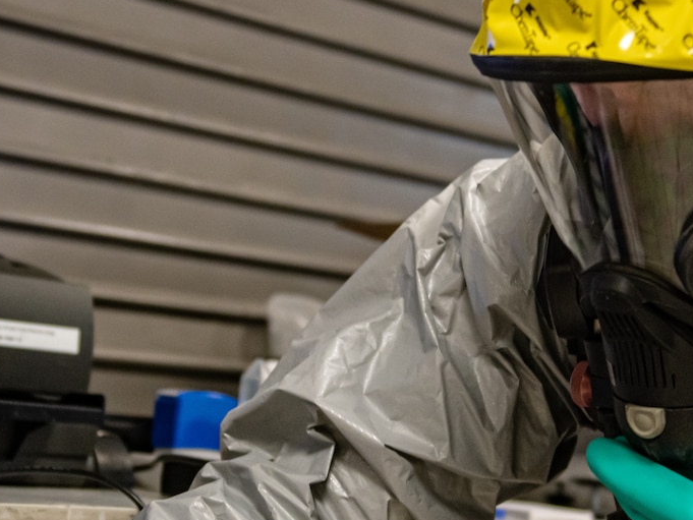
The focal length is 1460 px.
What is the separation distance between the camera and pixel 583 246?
1062mm

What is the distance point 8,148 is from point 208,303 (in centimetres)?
41

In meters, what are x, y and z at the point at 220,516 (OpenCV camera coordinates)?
(-0.10, 0.21, 1.17)

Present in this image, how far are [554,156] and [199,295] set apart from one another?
1261mm

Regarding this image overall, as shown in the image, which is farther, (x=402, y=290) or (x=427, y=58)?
(x=427, y=58)

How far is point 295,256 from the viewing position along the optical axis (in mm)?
2377

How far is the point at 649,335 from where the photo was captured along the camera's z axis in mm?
1004

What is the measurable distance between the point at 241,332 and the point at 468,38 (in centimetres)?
71

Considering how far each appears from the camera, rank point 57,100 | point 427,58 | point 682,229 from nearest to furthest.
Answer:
point 682,229
point 57,100
point 427,58

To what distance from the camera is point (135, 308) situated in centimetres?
220

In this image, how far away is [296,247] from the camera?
2384 millimetres

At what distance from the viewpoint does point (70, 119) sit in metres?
2.11

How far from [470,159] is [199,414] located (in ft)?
3.44

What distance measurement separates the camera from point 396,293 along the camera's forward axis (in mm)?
1336

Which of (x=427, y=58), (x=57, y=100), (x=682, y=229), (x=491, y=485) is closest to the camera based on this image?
(x=682, y=229)

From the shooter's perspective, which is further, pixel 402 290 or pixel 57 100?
pixel 57 100

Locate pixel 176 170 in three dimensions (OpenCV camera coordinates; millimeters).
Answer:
(-258, -135, 2239)

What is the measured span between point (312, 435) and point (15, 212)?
0.95m

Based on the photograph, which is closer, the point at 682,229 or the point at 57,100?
the point at 682,229

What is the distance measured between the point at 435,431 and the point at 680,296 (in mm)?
306

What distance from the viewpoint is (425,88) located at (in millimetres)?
2590

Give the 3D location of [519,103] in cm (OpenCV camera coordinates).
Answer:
(13, -11, 107)

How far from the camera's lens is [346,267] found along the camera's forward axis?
8.02 feet
